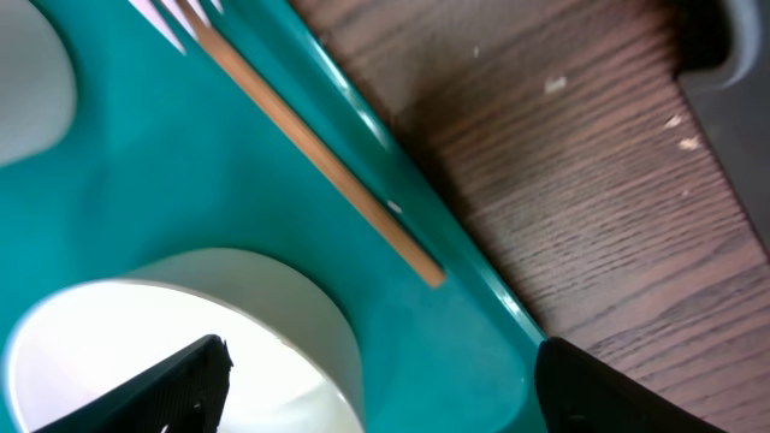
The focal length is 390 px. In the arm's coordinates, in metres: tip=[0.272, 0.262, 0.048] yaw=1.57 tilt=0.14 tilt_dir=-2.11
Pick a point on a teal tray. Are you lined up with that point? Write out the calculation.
Teal tray: at (172, 176)
Spot straight below the gripper: (399, 262)
Error right in the image ≈ -0.084 m
Error up in the image ≈ 0.029 m
Image right, in the arm's axes = (cos(yaw), sin(yaw)) = (cos(1.57), sin(1.57)) = (0.001, 1.000)
Image up, in the arm's axes = (-sin(yaw), cos(yaw)) = (-1.000, 0.001)
Move = error right × image right + error up × image up = -0.084 × (0.001, 1.000) + 0.029 × (-1.000, 0.001) = (-0.029, -0.084) m
Goal = tip + move = (0.272, 0.262) + (-0.029, -0.084) = (0.243, 0.178) m
Length of the move = √((-0.029)² + (-0.084)²) = 0.089 m
Lined up (within 0.02 m)? 0.089 ≥ 0.02, so no
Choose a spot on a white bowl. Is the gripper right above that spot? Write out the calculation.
White bowl: at (100, 331)
Spot straight below the gripper: (399, 262)
Error right in the image ≈ -0.102 m
Error up in the image ≈ -0.019 m
Image right, in the arm's axes = (cos(yaw), sin(yaw)) = (cos(1.57), sin(1.57)) = (0.001, 1.000)
Image up, in the arm's axes = (-sin(yaw), cos(yaw)) = (-1.000, 0.001)
Move = error right × image right + error up × image up = -0.102 × (0.001, 1.000) + (-0.019) × (-1.000, 0.001) = (0.019, -0.102) m
Goal = tip + move = (0.272, 0.262) + (0.019, -0.102) = (0.291, 0.160) m
Length of the move = √(0.019² + (-0.102)²) = 0.104 m
Lined up (within 0.02 m)? 0.104 ≥ 0.02, so no
